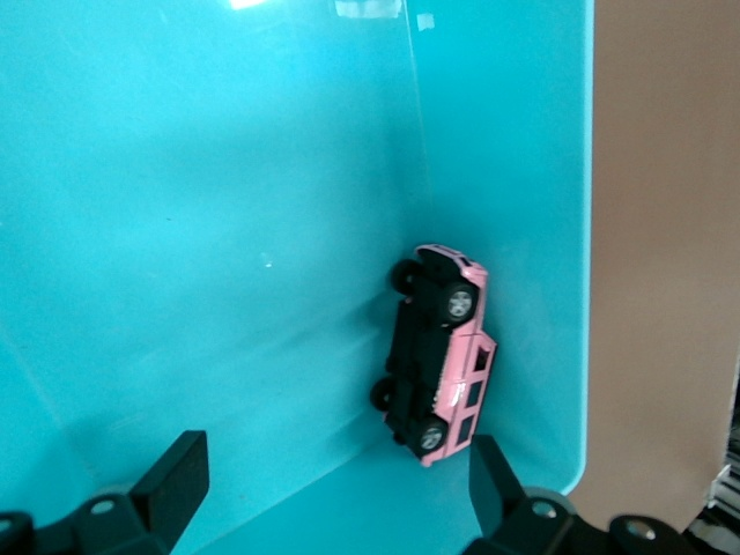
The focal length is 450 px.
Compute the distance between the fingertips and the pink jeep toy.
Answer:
4.2 inches
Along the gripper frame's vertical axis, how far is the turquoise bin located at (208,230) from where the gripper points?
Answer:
up 3.0 inches
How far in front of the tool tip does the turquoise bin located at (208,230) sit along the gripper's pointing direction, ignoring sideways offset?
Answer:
2.2 inches
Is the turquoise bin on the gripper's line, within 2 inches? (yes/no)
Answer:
no
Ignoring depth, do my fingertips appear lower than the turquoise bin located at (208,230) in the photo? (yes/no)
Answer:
yes
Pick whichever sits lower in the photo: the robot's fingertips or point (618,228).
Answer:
the robot's fingertips
